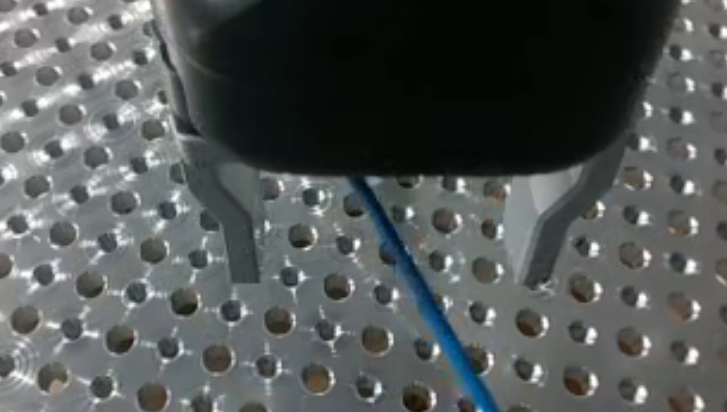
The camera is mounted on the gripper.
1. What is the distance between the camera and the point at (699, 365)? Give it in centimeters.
20.5 cm
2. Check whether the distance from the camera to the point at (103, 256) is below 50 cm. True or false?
true
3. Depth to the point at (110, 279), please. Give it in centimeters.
21.0 cm
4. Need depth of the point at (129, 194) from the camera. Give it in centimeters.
22.6 cm
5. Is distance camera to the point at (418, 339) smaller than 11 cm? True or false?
false
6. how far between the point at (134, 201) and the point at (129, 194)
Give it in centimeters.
0.3 cm
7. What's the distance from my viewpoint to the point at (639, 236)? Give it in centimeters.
22.5 cm
